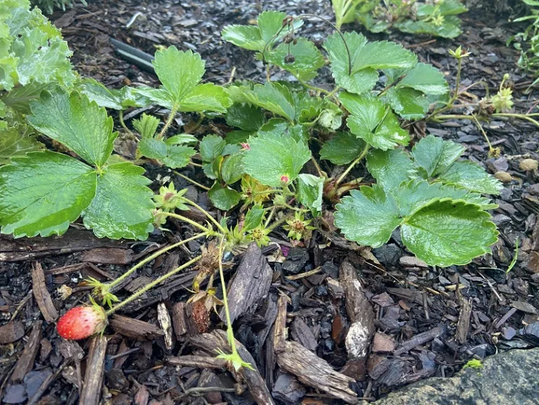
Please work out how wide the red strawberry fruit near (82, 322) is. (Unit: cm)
Around 1.6cm
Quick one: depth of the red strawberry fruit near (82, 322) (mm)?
Around 308mm
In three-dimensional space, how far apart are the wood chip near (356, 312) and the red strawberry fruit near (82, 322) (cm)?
Around 15.0cm
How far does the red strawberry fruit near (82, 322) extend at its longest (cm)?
Around 2.6cm
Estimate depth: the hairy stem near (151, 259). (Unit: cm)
Around 34.4cm
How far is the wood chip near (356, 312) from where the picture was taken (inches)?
Around 13.5in
